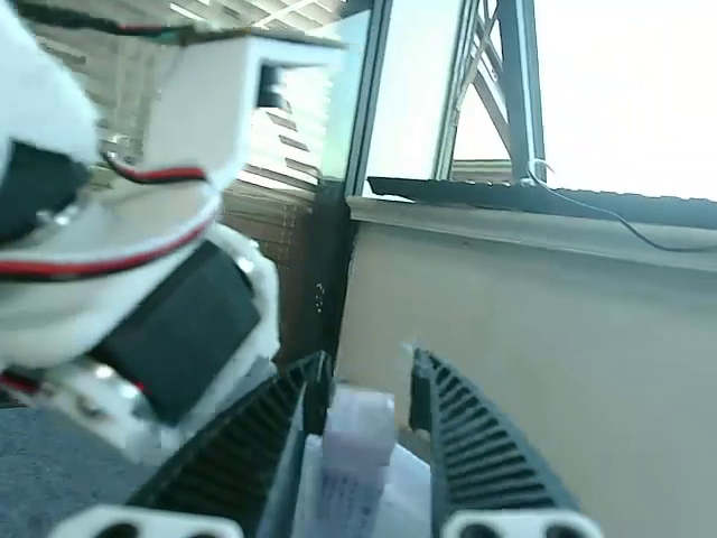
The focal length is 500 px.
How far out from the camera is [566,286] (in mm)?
470

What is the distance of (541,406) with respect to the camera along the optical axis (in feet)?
1.606

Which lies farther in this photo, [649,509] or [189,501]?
[649,509]

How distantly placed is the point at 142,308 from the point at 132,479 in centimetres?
40.2

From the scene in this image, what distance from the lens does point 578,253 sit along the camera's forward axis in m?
0.460

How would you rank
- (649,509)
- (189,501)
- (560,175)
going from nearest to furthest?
(189,501) < (649,509) < (560,175)

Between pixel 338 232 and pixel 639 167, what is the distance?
1.272 feet

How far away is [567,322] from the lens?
0.471 m

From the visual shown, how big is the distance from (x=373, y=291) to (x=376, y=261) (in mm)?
41

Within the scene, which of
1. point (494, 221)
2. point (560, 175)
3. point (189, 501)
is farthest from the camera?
point (560, 175)

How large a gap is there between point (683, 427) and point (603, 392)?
2.59 inches

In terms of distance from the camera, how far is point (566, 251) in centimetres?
46.8

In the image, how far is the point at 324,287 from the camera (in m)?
0.706

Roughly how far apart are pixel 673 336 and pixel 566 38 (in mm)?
453

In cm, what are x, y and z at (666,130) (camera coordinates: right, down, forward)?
(34.5, -16.3, 59.6)

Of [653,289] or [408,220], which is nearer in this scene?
[653,289]

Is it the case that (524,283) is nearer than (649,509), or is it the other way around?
(649,509)

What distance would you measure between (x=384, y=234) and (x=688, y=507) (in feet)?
1.377

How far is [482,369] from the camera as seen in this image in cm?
54.1

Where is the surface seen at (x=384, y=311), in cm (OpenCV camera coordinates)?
(1.6, 5.4, 65.6)

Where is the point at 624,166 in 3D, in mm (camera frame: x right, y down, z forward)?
(316, -129, 636)

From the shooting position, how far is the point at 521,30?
2.254 ft

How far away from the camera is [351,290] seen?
0.713 metres
